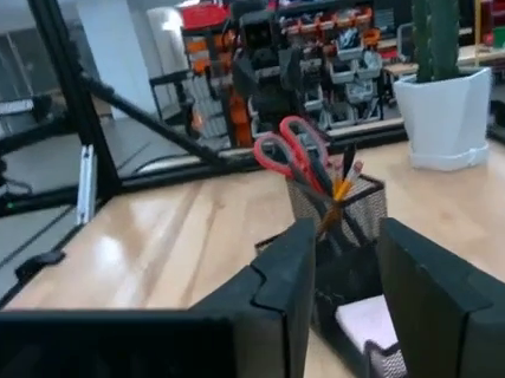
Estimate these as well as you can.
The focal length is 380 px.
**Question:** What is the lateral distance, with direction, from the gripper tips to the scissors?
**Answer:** 3 centimetres to the left

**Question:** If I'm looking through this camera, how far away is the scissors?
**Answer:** 39 centimetres

